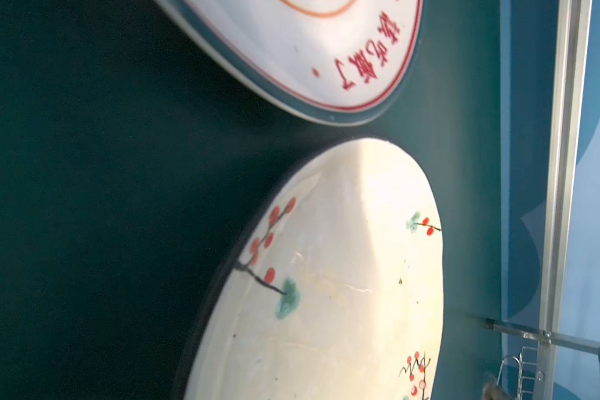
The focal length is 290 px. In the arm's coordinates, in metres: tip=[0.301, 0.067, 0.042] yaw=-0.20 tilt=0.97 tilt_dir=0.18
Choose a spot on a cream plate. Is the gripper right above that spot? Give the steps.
Cream plate: pixel (310, 385)
Spot straight below the gripper: (276, 355)
Gap right in the image: about 0.018 m
Gap up in the image: about -0.023 m
Image right, in the arm's axes = (cos(yaw), sin(yaw)) = (cos(-0.20), sin(-0.20)) = (0.980, -0.199)
Image up, in the arm's axes = (-sin(yaw), cos(yaw)) = (0.199, 0.980)
Move = gap right * image right + gap up * image up = 0.018 * (0.980, -0.199) + (-0.023) * (0.199, 0.980) = (0.013, -0.026) m
Goal = tip + move = (0.301, 0.067) + (0.013, -0.026) = (0.314, 0.041) m
Length of the move = sqrt(0.013^2 + (-0.026)^2) = 0.029 m
Lined up (within 0.02 m)? 0.029 >= 0.02, so no
